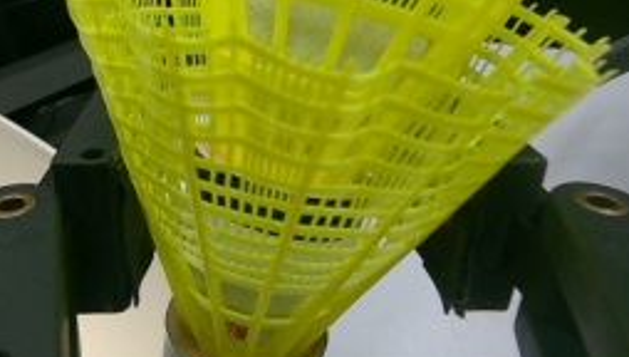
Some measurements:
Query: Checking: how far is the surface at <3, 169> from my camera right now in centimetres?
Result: 24.1
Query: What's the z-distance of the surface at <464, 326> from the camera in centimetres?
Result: 30.3
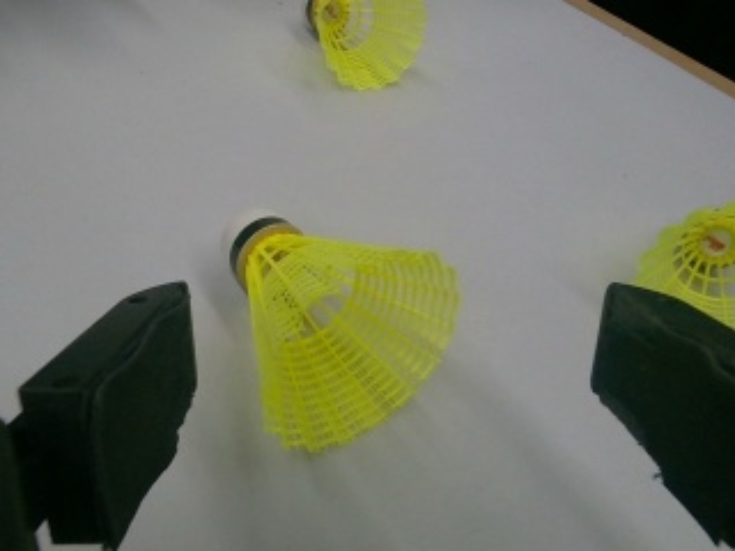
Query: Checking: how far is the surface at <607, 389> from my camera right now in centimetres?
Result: 8.8
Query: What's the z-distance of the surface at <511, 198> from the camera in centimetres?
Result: 24.6
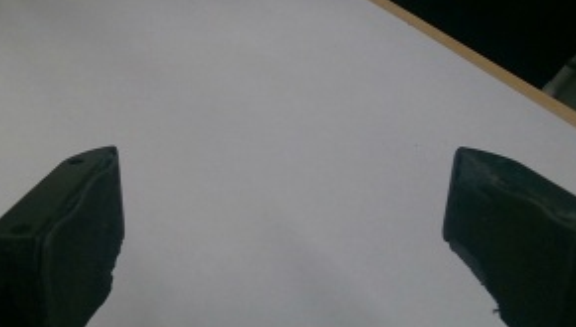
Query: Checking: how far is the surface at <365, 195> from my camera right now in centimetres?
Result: 23.5
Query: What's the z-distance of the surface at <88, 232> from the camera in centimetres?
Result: 7.5
